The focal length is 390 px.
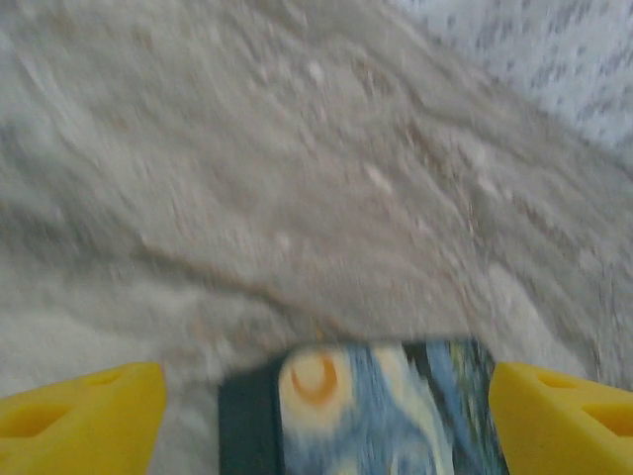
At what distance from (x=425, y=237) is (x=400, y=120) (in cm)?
12.4

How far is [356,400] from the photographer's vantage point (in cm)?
15.3

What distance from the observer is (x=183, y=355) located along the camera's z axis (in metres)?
0.20

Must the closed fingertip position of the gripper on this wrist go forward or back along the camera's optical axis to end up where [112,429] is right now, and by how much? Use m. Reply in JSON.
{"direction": "back", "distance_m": 0.021}

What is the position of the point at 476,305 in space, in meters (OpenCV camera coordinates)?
(0.132, 0.057, 0.329)

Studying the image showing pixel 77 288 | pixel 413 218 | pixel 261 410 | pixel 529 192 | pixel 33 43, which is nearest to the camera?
pixel 261 410

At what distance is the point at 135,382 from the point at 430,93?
0.43m

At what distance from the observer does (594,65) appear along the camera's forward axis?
533 mm

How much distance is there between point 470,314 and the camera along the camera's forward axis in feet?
1.05

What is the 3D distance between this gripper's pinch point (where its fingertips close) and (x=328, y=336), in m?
0.15

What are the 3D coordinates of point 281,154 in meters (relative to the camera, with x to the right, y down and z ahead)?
(-0.029, -0.060, 0.282)

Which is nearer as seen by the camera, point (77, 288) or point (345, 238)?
point (77, 288)

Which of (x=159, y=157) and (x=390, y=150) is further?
(x=390, y=150)

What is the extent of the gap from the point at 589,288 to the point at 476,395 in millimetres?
349

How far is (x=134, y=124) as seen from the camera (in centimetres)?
23.2

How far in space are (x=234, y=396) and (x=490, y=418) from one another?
122mm

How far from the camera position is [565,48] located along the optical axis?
1.688ft

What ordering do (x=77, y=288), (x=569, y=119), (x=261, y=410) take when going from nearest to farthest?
(x=261, y=410), (x=77, y=288), (x=569, y=119)

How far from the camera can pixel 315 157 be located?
11.76 inches

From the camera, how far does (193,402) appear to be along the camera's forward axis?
0.627 feet

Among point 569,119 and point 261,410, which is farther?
point 569,119

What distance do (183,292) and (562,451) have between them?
185 mm

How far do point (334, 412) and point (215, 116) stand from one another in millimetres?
206

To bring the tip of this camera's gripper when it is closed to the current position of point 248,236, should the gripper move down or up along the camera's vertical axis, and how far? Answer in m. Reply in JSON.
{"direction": "up", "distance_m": 0.036}

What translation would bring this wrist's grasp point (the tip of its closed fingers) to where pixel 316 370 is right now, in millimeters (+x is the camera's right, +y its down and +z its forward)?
(-3, 16, 57)

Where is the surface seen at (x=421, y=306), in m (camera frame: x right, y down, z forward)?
(0.077, 0.052, 0.296)

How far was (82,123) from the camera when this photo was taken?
216 millimetres
